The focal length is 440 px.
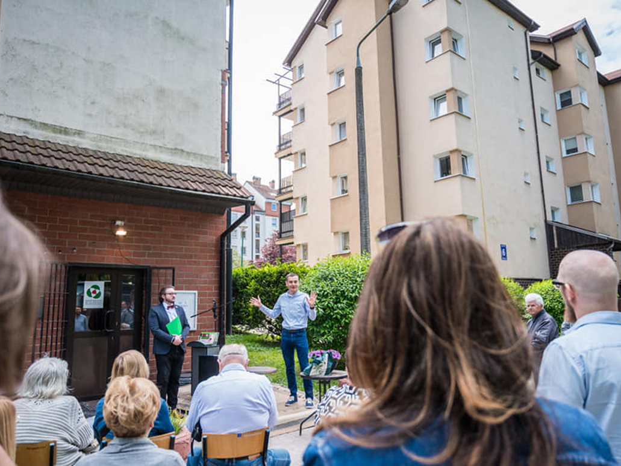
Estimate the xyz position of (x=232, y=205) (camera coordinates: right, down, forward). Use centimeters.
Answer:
(-158, -56, 893)

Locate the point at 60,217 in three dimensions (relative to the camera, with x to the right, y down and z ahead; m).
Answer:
(-4.31, -0.26, 7.57)

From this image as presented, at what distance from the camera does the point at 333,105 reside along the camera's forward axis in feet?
66.8

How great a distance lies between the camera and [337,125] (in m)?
20.5

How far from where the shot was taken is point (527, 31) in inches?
841

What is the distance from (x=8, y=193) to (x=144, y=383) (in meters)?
5.77

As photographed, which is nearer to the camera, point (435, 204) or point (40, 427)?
point (40, 427)

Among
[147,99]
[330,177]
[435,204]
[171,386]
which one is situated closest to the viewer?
[171,386]

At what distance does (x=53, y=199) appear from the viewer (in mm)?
7505

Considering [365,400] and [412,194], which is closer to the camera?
[365,400]

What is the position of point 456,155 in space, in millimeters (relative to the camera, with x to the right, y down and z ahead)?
(5476, -2910, 16683)

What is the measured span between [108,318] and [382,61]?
15.4 m

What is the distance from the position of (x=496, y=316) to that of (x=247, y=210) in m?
8.51

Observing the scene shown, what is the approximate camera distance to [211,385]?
3.83 m

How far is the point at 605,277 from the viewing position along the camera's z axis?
233cm

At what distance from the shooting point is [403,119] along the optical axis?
61.0 feet

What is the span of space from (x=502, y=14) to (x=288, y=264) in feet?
49.5

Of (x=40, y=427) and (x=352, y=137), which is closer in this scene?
(x=40, y=427)

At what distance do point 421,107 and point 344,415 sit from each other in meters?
18.3

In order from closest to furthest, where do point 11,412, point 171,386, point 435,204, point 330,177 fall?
point 11,412 < point 171,386 < point 435,204 < point 330,177

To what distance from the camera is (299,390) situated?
28.3 ft

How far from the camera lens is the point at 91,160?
7496 mm

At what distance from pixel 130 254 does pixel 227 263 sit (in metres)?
2.26
